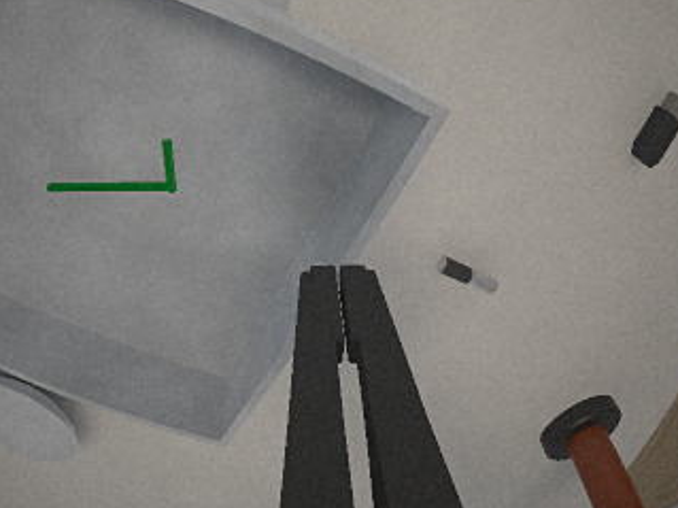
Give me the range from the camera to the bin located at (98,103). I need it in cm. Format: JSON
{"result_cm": 19.0}
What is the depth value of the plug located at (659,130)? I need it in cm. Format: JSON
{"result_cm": 22.1}
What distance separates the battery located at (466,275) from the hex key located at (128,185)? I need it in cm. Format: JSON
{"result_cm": 19.6}
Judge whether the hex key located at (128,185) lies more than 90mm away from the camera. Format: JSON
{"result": true}
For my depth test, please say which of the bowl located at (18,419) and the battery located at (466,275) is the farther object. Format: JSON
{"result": "bowl"}
